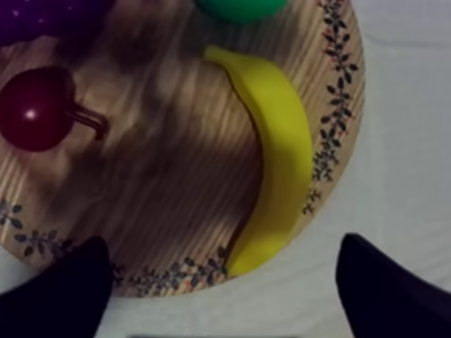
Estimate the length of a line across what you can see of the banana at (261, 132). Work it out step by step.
True size ≈ 12.4 cm
Edge pixels: (253, 57), (274, 255)
Size in the image = sqrt((274 - 253)^2 + (255 - 57)^2) = 199 px
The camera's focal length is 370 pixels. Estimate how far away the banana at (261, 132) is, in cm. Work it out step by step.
Distance = focal length * true size / size in the image = 370 * 12.4 / 199 = 23.1 cm
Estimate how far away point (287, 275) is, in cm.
27.9
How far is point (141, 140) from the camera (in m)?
0.227
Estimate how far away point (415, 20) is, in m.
0.277
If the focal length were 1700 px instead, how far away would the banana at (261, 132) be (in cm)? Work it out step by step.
Distance = focal length * true size / size in the image = 1700 * 12.4 / 199 = 105.9 cm
